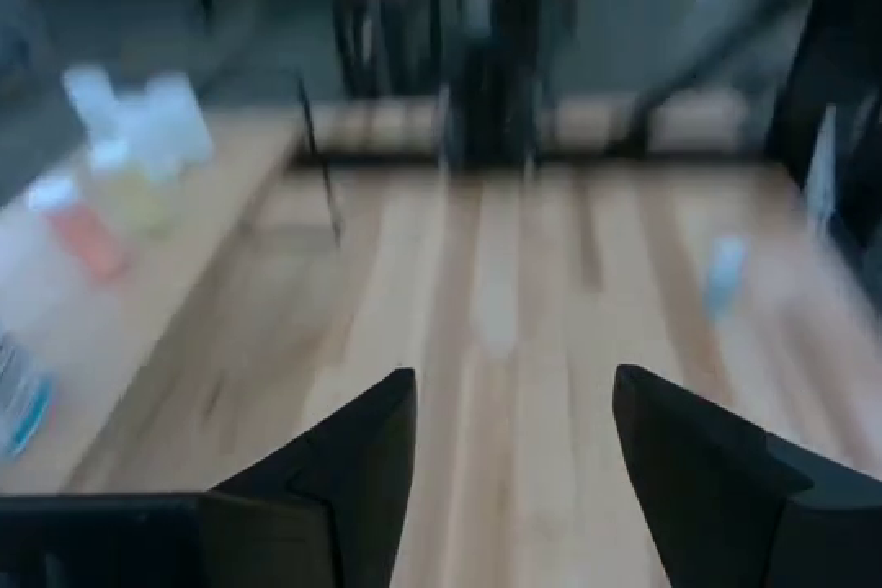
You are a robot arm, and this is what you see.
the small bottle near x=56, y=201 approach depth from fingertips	20.5 cm.
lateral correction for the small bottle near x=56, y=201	Left: 24.7 cm.
